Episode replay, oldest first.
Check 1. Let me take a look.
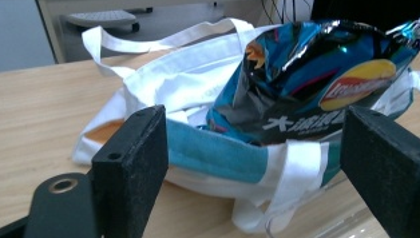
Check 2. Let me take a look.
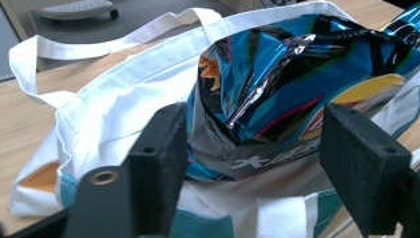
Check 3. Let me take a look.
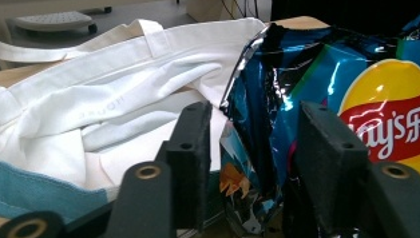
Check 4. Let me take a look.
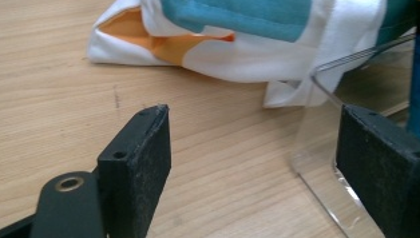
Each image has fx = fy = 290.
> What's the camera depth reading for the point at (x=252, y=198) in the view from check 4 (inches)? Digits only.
7.2
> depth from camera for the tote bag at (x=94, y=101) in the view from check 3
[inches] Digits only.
12.9
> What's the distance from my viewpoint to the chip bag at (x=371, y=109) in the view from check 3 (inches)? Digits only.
4.5
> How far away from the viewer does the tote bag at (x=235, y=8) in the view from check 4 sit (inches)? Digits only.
6.4
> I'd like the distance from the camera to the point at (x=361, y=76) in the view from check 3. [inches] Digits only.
4.4
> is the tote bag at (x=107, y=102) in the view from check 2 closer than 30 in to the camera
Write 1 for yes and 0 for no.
1
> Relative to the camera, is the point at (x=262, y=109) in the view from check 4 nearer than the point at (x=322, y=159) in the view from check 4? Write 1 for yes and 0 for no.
0
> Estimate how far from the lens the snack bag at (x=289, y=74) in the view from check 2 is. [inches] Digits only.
3.8
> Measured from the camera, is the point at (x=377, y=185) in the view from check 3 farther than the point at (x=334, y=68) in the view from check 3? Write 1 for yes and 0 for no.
0
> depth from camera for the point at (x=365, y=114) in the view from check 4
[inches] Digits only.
3.6
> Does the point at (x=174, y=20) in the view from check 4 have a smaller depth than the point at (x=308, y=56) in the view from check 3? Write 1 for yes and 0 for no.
0
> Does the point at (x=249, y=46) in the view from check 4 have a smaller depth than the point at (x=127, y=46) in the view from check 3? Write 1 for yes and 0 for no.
1
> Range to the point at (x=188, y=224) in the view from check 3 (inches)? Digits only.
3.3
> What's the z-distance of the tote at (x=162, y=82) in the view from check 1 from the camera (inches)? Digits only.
13.4
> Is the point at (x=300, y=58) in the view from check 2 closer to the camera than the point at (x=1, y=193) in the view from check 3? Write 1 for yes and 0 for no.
1
